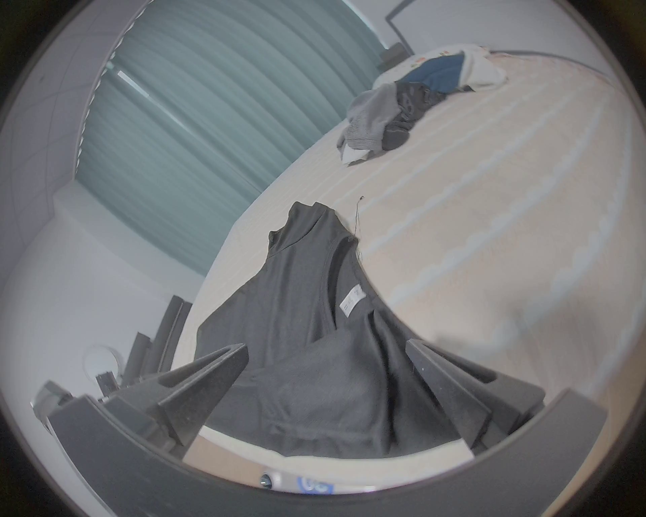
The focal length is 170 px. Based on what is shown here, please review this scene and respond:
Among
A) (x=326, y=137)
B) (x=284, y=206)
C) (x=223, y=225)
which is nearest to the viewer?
(x=284, y=206)

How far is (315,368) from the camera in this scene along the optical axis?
5.95 inches

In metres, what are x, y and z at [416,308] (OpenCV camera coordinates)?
(0.081, 0.043, 0.136)

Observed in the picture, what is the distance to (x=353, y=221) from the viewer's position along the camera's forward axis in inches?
10.43

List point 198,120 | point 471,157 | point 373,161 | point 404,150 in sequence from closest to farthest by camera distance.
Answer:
point 471,157, point 404,150, point 373,161, point 198,120

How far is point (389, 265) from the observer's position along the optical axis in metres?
0.180

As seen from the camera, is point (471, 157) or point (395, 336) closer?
point (395, 336)

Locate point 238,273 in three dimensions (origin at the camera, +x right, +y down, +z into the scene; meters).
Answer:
(-0.270, 0.047, 0.529)

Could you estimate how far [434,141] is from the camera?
23.3 centimetres

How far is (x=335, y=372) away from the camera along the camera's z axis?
13.5 centimetres

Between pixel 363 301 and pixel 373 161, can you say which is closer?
pixel 363 301

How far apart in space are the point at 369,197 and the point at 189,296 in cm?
269.0

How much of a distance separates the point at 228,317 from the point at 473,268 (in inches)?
18.31

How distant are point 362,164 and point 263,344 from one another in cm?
40.5

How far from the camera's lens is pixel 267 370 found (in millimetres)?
192

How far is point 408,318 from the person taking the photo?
0.446ft

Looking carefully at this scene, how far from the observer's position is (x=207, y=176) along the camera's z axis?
1.412 meters

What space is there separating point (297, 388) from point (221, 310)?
1.293 ft

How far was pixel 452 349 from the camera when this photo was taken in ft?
0.324

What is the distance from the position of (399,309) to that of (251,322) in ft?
0.858

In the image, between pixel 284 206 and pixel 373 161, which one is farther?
pixel 284 206

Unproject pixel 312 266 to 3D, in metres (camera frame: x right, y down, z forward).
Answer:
(-0.015, 0.012, 0.265)

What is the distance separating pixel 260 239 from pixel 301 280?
35.0 cm
